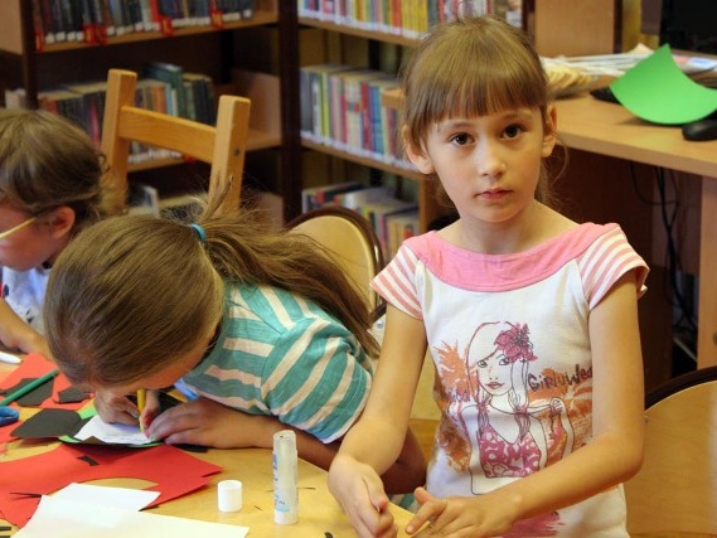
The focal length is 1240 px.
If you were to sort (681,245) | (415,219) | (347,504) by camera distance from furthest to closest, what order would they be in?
(415,219), (681,245), (347,504)

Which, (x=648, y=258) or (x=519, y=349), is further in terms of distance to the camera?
(x=648, y=258)

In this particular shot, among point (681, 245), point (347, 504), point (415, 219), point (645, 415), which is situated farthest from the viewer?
point (415, 219)

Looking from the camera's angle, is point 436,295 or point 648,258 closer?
point 436,295

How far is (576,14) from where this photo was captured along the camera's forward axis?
3.17 m

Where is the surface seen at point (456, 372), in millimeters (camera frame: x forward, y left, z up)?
(1475, -117, -123)

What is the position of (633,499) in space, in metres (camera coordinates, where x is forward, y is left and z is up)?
(1.58, -0.35, -0.29)

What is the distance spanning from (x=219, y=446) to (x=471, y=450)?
31 centimetres

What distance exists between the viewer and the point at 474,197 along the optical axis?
1384 millimetres

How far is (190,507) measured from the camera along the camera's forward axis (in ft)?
4.48

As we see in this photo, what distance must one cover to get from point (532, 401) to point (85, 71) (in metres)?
3.14

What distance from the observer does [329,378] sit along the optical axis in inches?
59.8

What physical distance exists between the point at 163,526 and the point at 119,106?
1374 millimetres

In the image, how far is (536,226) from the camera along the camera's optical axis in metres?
1.46

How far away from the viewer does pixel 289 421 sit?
1.54 meters

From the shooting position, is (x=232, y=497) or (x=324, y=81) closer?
(x=232, y=497)

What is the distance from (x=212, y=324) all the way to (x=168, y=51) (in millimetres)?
3120

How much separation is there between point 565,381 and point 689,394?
0.63 ft

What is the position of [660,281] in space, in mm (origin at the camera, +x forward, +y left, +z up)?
(3321, -809, -34)

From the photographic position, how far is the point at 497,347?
4.75 feet

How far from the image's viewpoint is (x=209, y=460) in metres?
1.48

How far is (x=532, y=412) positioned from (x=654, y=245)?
1.99 metres

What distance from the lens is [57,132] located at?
6.68 feet
